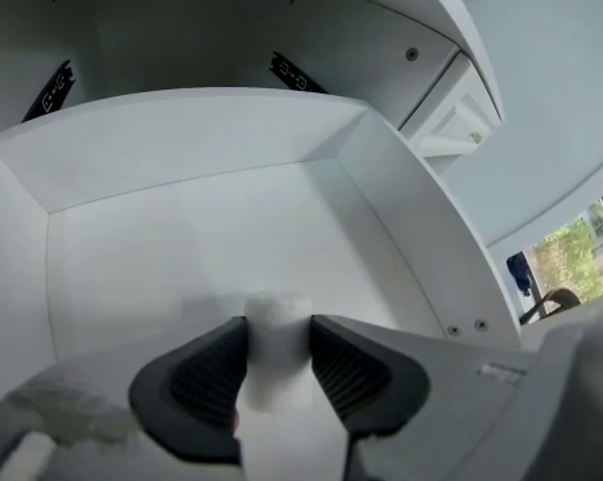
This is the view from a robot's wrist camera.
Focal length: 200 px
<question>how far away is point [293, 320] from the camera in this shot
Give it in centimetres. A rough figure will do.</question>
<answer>11 centimetres</answer>
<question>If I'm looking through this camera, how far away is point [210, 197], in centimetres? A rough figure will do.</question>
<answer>15 centimetres</answer>
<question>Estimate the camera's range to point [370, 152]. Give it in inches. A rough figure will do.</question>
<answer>8 inches</answer>
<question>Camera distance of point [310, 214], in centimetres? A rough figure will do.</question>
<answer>18 centimetres</answer>
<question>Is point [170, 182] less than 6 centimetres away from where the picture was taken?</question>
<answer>No</answer>
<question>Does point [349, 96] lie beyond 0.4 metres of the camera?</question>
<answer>No</answer>
